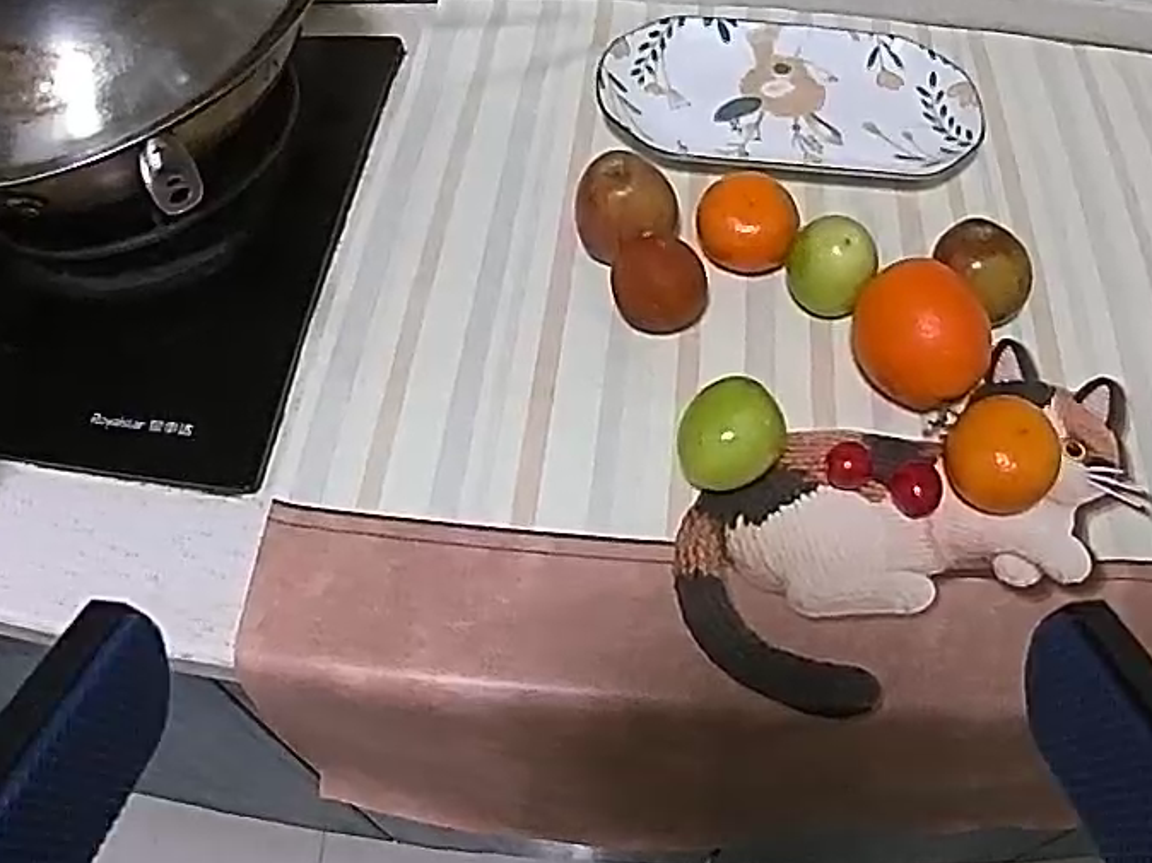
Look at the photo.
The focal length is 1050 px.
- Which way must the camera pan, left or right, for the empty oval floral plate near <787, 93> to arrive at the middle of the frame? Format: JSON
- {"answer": "right"}
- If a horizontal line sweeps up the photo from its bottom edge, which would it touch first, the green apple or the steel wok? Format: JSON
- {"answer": "the green apple"}
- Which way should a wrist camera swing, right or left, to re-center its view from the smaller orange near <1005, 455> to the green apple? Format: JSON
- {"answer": "left"}
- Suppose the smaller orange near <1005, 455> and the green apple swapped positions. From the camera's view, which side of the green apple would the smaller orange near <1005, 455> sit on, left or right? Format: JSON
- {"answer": "left"}
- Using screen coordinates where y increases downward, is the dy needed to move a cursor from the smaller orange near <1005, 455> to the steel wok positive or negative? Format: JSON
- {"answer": "negative"}
